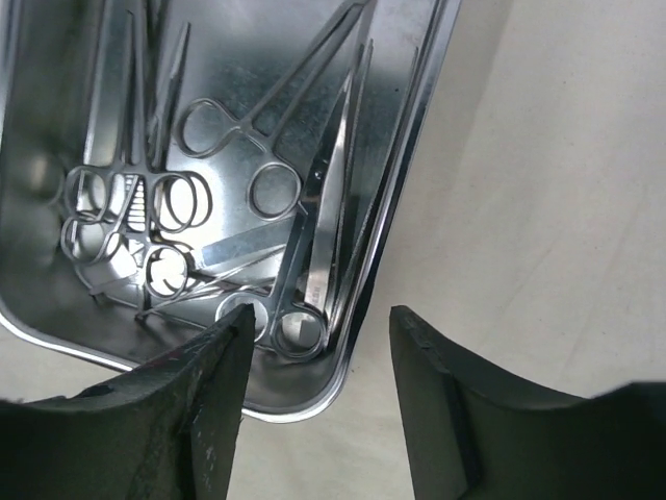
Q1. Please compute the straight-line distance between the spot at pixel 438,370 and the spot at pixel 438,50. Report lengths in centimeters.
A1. 14.3 centimeters

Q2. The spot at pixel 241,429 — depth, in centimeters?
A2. 21.5 centimeters

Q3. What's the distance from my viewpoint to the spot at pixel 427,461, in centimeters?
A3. 9.6 centimeters

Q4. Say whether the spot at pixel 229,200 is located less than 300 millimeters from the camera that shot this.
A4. Yep

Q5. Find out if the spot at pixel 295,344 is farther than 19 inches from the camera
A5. Nope

